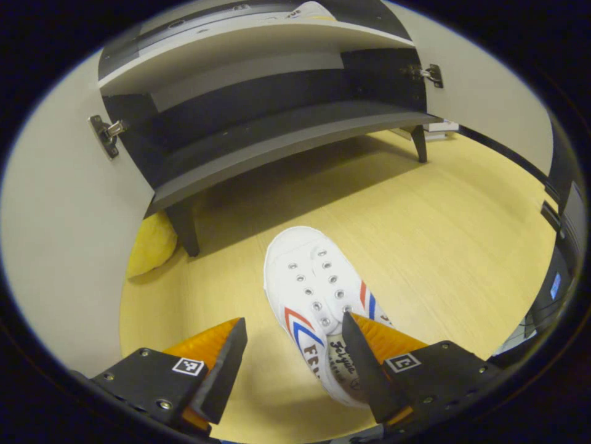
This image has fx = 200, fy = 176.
Does the shoe cabinet at <266, 148> appear closer to the camera than pixel <263, 250> in this picture? Answer in JSON.
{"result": true}
Which is further off, pixel <131, 234> or the wooden floor at <439, 227>? Answer in JSON.
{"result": "wooden floor at <439, 227>"}
Of pixel <160, 293> and pixel <213, 211>, which sits deeper in the scene? Answer in JSON.
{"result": "pixel <213, 211>"}
